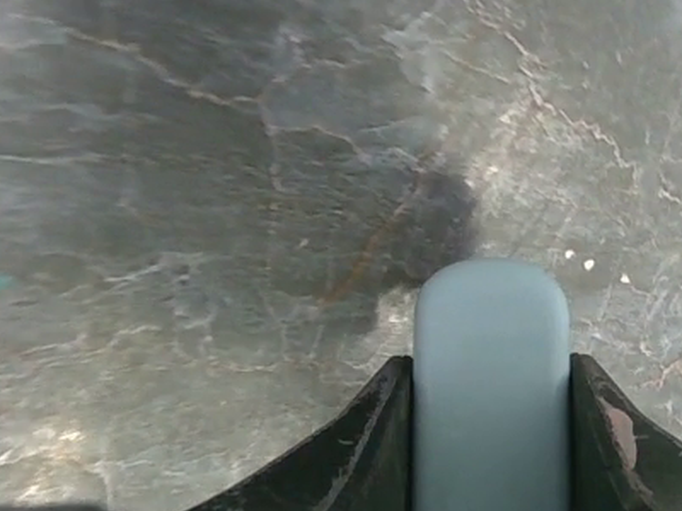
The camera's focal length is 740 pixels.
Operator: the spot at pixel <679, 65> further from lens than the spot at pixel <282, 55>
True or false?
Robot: true
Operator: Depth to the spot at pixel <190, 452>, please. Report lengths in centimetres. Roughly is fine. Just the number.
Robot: 16
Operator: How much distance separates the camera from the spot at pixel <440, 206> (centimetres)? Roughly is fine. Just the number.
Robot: 14
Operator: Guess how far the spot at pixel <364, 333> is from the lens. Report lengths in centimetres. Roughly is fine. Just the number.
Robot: 15
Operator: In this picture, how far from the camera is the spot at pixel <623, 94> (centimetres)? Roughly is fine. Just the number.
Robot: 14
